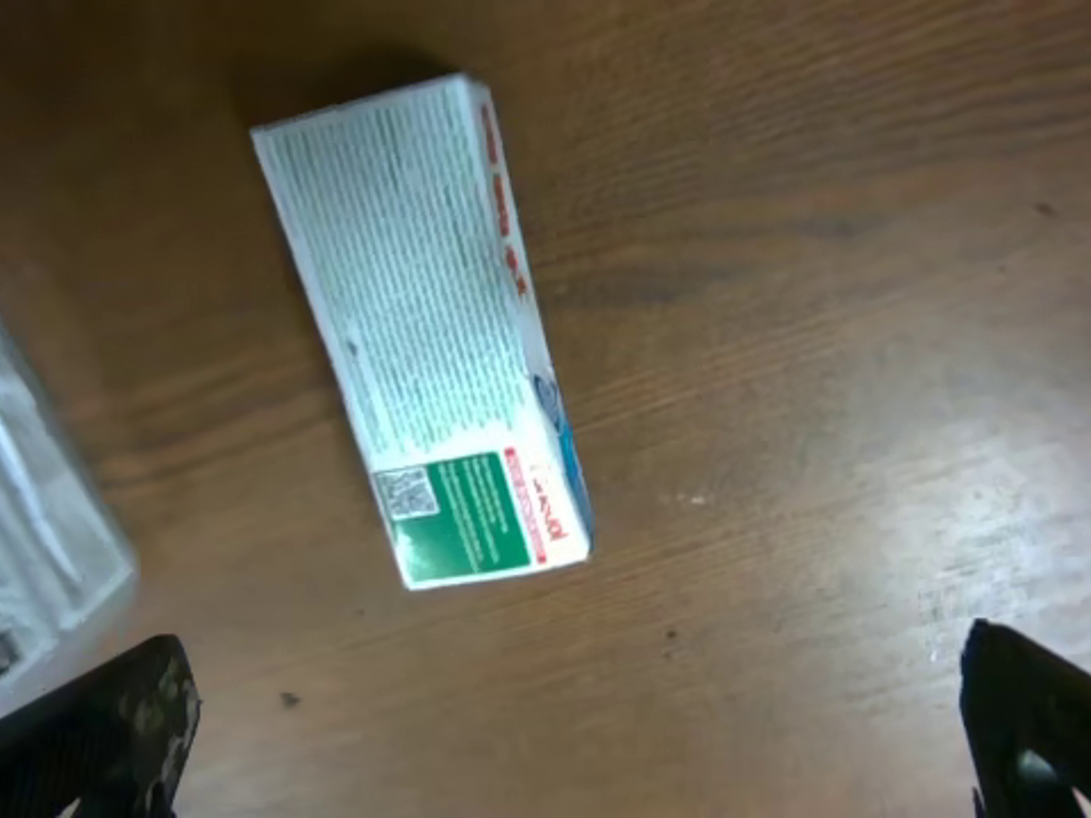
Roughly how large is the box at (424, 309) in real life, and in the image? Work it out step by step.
Physical size ~ 12.0 cm
Edges: (366, 97), (499, 577)
Size in pixels = sqrt((499 - 366)**2 + (577 - 97)**2) = 498 px
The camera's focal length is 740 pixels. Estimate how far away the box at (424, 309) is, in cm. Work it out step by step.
Distance = focal length * physical size / size in pixels = 740 * 12.0 / 498 = 17.8 cm
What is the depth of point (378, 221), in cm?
16.7
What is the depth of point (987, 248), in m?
0.194
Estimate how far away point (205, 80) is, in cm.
18.8
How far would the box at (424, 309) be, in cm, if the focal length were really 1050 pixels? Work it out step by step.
Distance = focal length * physical size / size in pixels = 1050 * 12.0 / 498 = 25.3 cm
